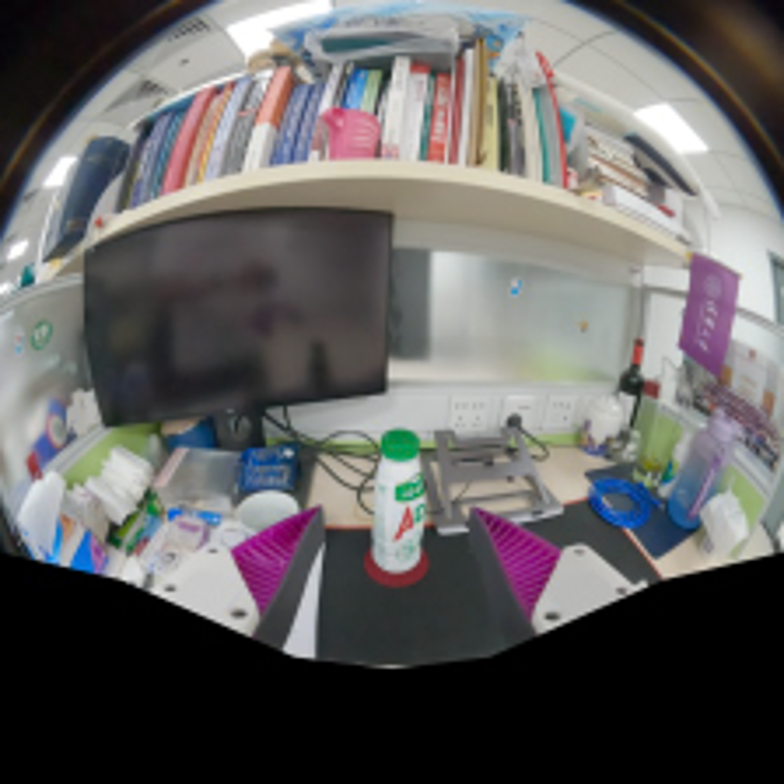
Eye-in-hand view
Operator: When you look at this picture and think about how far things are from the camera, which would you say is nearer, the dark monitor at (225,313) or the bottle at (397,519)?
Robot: The closer one is the bottle.
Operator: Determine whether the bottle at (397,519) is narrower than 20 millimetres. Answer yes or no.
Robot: No
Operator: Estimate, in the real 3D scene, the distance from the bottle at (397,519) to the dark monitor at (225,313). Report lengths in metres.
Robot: Close to 0.372 metres.
